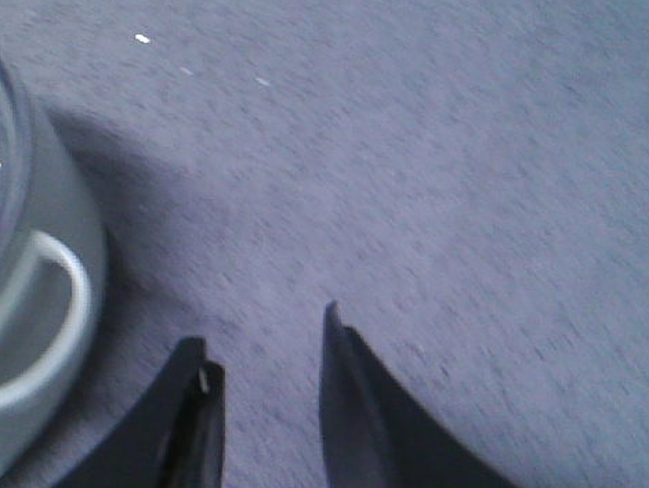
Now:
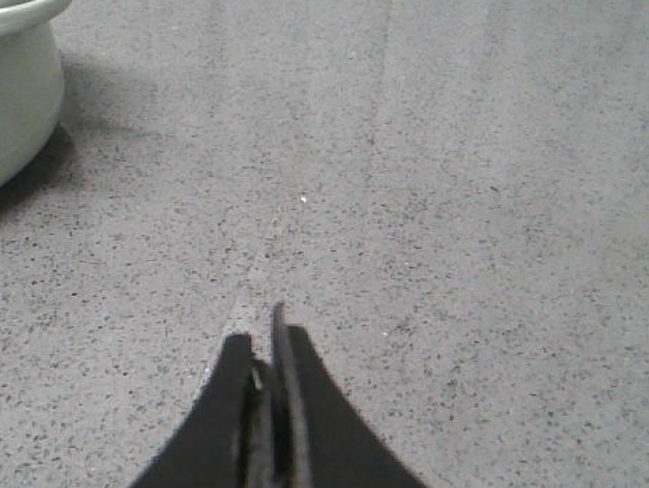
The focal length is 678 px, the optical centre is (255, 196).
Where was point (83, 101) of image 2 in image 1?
[135, 244]
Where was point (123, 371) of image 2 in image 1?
out of view
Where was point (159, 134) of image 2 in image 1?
[224, 328]
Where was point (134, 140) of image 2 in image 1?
hidden
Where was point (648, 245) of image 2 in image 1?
out of view
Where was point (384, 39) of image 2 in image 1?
[545, 134]
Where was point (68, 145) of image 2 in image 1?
[111, 340]
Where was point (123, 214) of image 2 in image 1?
out of view
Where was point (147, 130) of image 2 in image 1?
[209, 318]
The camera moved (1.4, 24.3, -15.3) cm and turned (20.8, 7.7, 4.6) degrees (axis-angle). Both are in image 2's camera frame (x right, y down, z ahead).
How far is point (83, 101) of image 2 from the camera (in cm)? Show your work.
Same point in image 1: (135, 244)
Lens distortion: small
Corrected for the turn = (135, 244) rotated by (-20.8, -7.7, -4.6) degrees = (35, 532)
Shift in y = 532 - 101 = 431 px
Pixels from centre = 532 - 196 = 336 px
Depth = (focal length * move down - pixels from centre * move ahead) / shift = (678 * 24.3 - 336 * (-15.3)) / 431 = (16475.4 - (-5140.8)) / 431 = 21616.2 / 431 = 50.2 cm
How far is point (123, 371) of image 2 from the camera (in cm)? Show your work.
Same point in image 1: out of view, so can't triangulate
Depth: about 31.2 cm
